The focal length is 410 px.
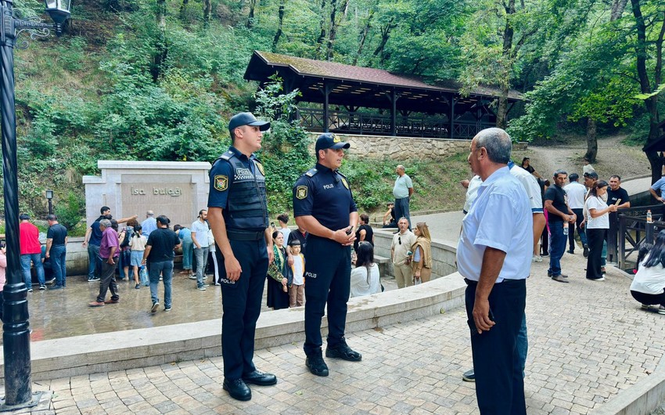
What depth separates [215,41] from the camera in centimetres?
2567

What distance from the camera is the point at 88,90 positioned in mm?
20031

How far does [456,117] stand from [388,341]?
86.2ft

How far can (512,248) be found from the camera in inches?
97.5

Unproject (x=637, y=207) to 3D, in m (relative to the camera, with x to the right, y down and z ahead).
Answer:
(6.90, 0.01, 9.33)

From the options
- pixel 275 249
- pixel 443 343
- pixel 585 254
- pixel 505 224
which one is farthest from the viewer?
pixel 585 254

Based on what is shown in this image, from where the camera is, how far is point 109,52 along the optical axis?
22344mm

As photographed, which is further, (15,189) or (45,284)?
(45,284)

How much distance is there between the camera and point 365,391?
3.36 metres

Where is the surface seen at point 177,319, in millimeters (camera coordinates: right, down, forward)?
(-2719, 1952, 7215)

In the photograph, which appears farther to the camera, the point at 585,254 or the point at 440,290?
the point at 585,254

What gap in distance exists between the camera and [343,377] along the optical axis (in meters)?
3.61

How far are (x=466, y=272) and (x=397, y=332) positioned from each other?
244 centimetres

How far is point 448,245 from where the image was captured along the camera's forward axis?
926 centimetres

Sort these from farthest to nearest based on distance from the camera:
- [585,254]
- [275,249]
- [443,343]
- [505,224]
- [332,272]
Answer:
[585,254]
[275,249]
[443,343]
[332,272]
[505,224]

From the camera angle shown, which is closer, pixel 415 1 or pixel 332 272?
pixel 332 272

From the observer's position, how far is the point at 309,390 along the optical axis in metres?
3.35

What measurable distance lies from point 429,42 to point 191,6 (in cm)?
1829

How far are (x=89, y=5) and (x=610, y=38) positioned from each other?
1140 inches

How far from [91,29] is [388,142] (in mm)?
19173

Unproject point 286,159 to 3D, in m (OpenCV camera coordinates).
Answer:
(-2.07, -2.18, 18.67)

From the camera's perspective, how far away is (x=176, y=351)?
378 centimetres

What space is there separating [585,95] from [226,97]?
1742cm
